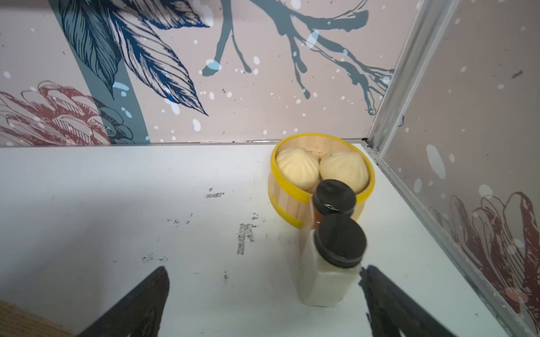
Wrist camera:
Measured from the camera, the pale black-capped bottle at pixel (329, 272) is 17 centimeters away.
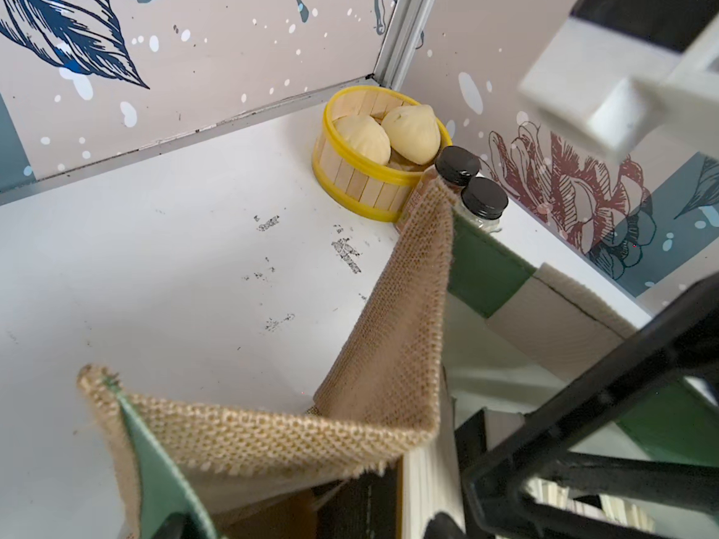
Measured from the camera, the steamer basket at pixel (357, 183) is 48 centimeters away.
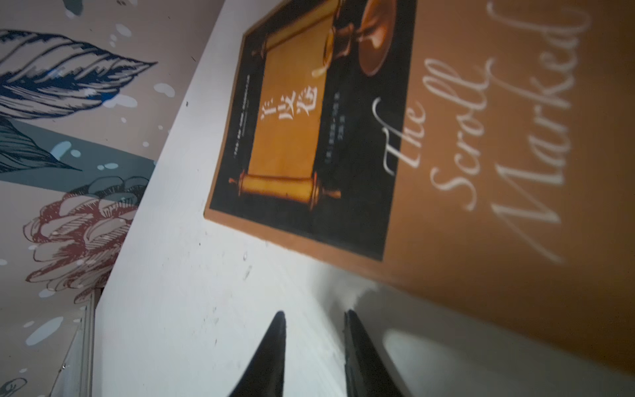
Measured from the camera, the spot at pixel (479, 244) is 6 centimeters away.
